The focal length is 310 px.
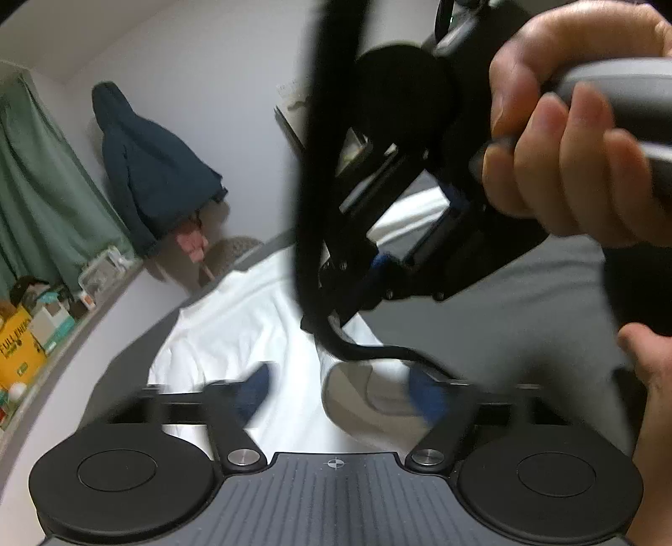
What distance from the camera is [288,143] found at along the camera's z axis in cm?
178.6

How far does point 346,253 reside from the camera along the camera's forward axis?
0.16 meters

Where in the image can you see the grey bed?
[525,303]

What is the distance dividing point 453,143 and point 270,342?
0.32 meters

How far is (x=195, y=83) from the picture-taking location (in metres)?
1.46

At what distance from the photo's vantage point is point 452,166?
13.1cm

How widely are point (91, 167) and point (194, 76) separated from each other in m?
0.84

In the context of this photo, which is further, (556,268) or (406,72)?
(556,268)

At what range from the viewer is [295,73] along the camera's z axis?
1609 mm

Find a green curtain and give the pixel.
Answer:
[38,189]

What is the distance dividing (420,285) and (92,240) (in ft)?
5.38

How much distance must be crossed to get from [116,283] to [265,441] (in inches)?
48.13

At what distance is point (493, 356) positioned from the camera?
225mm

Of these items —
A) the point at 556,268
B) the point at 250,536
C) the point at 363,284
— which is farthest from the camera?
the point at 556,268

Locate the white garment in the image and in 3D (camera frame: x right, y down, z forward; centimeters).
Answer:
[235,332], at (-14.6, 5.9, 44.2)

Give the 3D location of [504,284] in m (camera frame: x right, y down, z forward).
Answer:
(0.171, -0.008, 0.285)

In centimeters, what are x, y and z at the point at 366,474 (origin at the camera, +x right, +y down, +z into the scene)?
(0.7, 3.9, 5.8)

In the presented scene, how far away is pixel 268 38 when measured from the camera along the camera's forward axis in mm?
1462

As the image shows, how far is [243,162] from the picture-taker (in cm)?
175.5

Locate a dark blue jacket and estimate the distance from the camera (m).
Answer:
[156,168], 1.276 m

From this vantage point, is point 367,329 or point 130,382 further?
point 130,382
